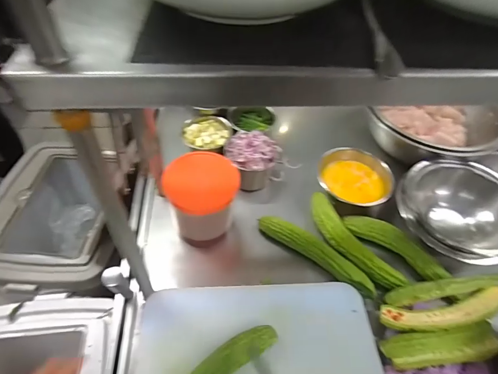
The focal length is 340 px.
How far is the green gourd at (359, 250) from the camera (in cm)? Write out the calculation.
Edge pixels: (311, 196), (400, 286)
Physical size ≈ 26.1 cm
Size in the image = √((400 − 311)² + (286 − 196)²) = 127 px
Distance from the camera = focal length × physical size ÷ size in the image = 340 × 26.1 ÷ 127 = 69.9 cm
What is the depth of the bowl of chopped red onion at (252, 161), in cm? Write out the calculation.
Edge pixels: (252, 130), (252, 191)
Physical size ≈ 14.7 cm
Size in the image = 191 − 130 = 61 px
Distance from the camera = focal length × physical size ÷ size in the image = 340 × 14.7 ÷ 61 = 81.9 cm
